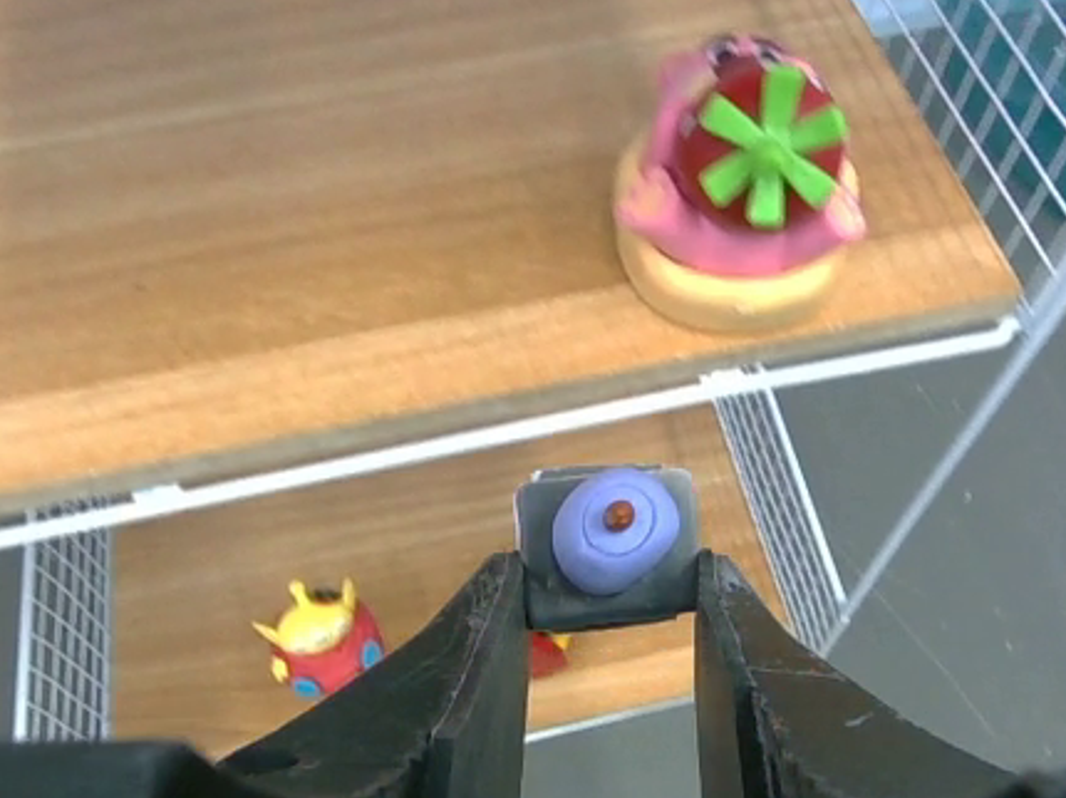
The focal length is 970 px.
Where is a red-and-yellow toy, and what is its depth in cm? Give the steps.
Pixel: (325, 640)
Endpoints: (274, 661), (364, 605)
Size in the image = sqrt((364 - 274)**2 + (661 - 605)**2) = 106 px
Actual size ~ 3.8 cm
Depth = focal length * actual size / size in the image = 970 * 3.8 / 106 = 34.8 cm
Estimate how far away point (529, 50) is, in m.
0.26
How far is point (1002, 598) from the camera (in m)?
0.46
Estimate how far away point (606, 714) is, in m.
0.42
